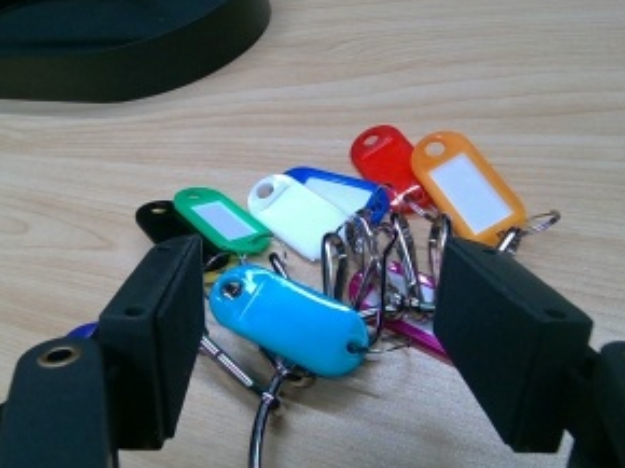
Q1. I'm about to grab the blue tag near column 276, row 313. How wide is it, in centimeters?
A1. 2.1 cm.

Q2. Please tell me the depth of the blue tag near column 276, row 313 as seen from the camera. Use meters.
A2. 0.132 m.

